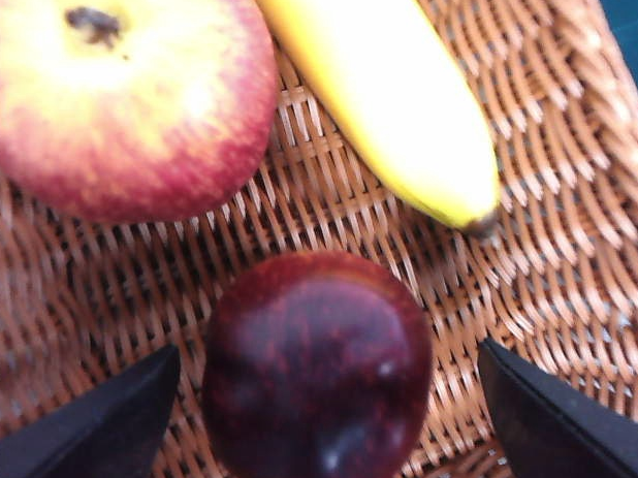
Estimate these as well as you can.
The surface at (168, 212) closer than the surface at (583, 291)?

yes

The surface at (395, 370) closer than the surface at (96, 291)?

yes

The surface at (189, 273) closer than the surface at (356, 370)?

no

How far back from the lens is the surface at (241, 300), in centimeters? A rough figure will do. Just the number.

11

